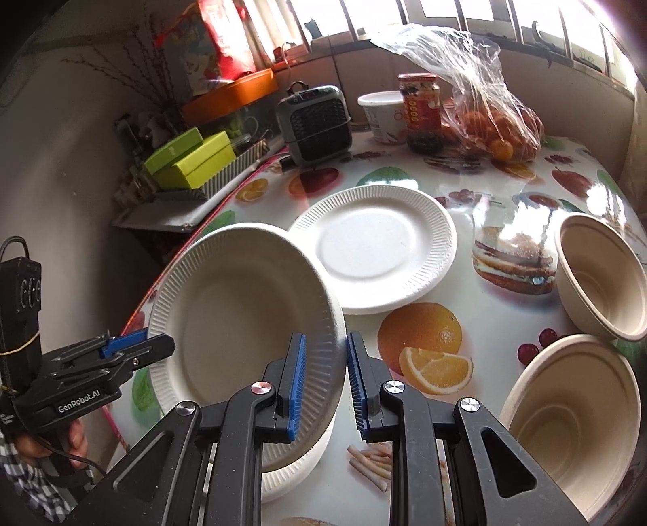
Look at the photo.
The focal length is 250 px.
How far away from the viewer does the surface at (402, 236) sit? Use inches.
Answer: 9.3
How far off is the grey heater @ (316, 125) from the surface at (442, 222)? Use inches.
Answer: 10.5
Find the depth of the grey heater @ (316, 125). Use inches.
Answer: 13.8
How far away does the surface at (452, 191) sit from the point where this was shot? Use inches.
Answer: 10.7
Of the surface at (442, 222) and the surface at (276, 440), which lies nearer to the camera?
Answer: surface at (276, 440)
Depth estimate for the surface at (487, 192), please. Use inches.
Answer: 10.0
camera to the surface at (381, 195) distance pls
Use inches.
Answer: 10.8
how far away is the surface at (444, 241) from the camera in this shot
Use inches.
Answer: 8.1
